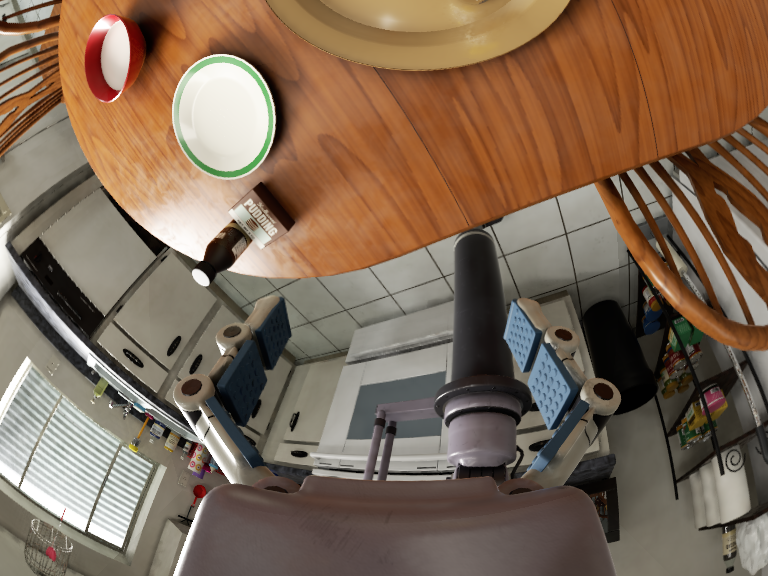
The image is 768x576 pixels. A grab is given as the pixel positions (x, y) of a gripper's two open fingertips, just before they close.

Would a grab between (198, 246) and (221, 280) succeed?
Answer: Yes

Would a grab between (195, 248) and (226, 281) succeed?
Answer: Yes

